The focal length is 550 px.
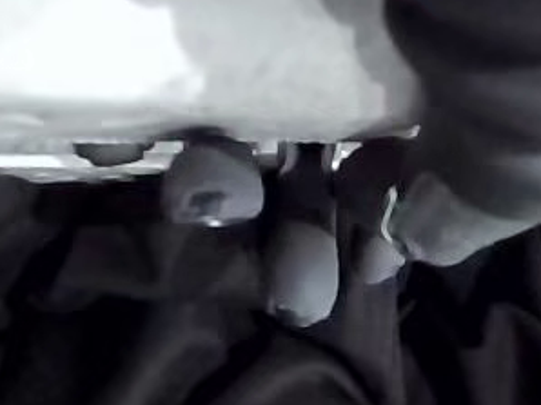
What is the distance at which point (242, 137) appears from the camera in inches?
3.23

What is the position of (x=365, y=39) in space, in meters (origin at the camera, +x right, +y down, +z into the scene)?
(0.011, -0.019, 0.065)

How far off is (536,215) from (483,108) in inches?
0.81

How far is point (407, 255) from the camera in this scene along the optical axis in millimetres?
105

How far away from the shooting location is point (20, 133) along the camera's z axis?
6.9 centimetres

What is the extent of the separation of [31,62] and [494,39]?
0.150 feet

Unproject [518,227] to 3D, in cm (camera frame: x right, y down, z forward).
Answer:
(3.4, 0.4, 7.4)

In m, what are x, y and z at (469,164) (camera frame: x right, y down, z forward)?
(0.023, -0.004, 0.064)

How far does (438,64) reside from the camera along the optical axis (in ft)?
0.18

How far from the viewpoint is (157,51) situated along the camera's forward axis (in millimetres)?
61

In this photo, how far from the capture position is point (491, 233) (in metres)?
0.08

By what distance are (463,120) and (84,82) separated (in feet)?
0.14

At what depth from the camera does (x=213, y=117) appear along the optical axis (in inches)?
2.82

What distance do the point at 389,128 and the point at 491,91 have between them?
0.02 m

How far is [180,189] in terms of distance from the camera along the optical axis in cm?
8.4

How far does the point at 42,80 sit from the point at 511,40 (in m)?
0.05

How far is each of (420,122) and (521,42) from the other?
24 mm

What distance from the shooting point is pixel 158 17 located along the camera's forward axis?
59mm
